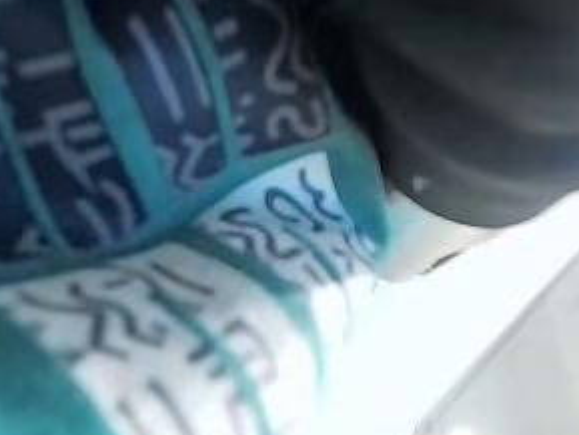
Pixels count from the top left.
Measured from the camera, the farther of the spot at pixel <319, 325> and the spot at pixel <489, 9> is the spot at pixel <319, 325>.
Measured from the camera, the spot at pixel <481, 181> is 8.3 cm away.
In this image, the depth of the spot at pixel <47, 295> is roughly 6.6 cm.
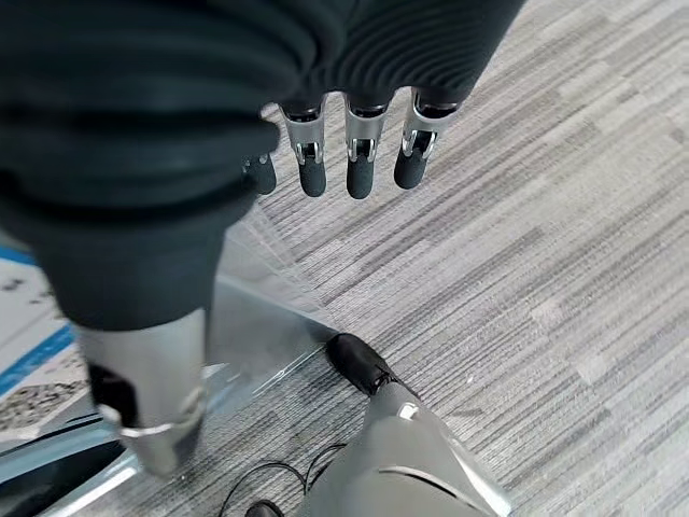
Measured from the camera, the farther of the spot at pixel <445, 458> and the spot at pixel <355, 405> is the spot at pixel <355, 405>.
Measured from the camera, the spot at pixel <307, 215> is 64.1 cm away.
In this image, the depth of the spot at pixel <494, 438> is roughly 54.0 cm.
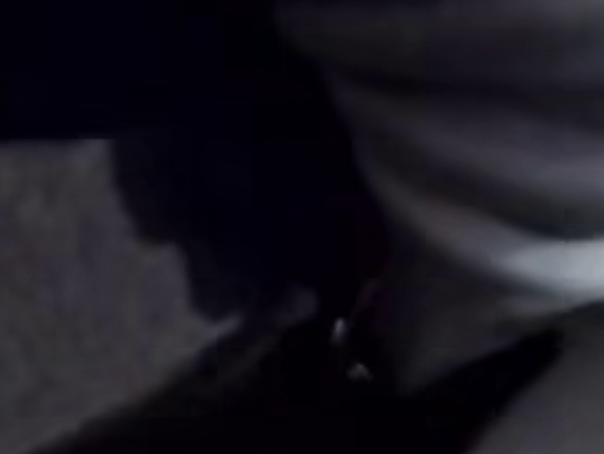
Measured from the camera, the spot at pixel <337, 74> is 9.4 cm away.
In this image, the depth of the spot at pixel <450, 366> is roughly 10.4 cm.
